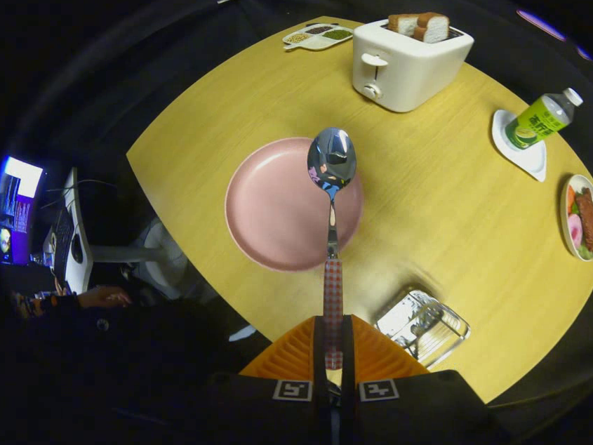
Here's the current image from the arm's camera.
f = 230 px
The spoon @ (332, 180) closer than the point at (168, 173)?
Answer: yes
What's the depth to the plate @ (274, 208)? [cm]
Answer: 34.5 cm from the camera.
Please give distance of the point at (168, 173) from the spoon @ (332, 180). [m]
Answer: Roughly 0.403 m in a straight line.
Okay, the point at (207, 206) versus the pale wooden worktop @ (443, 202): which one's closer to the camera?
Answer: the pale wooden worktop @ (443, 202)
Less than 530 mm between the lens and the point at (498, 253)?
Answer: yes
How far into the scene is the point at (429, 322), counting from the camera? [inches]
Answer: Approximately 10.2 in.
